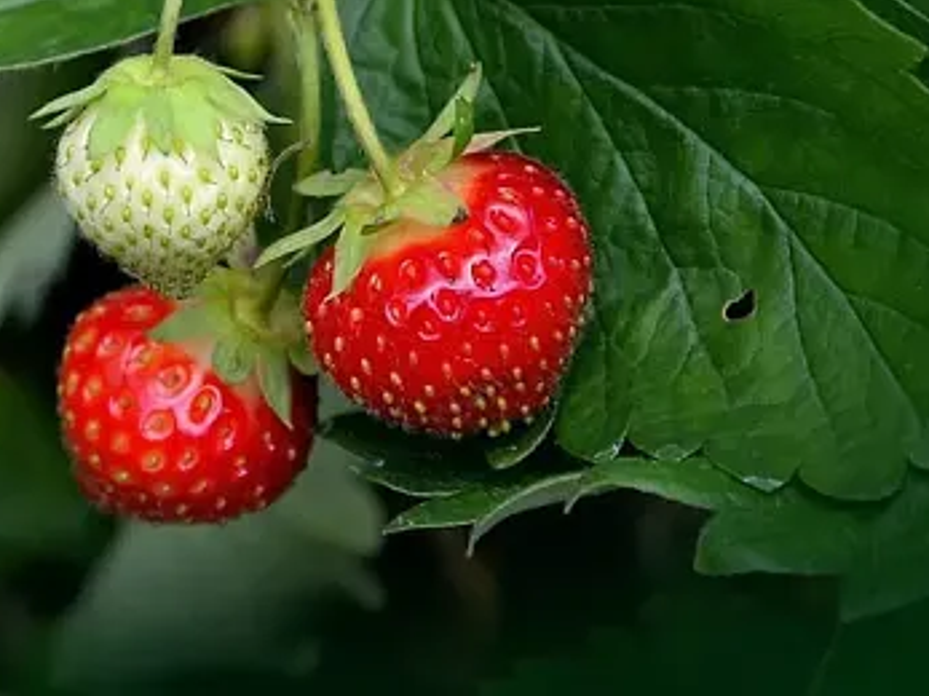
The depth of the strawberry calyx near <400, 196> is 274 mm.
Along the camera's viewing axis, the strawberry near <448, 282> is 272 mm out.
The distance from the strawberry calyx near <400, 196> to the unripe green strawberry near <161, 167> is 25 mm.
The real-world distance between the strawberry near <448, 282> and the strawberry stem near <327, 1> is approximately 30 mm.
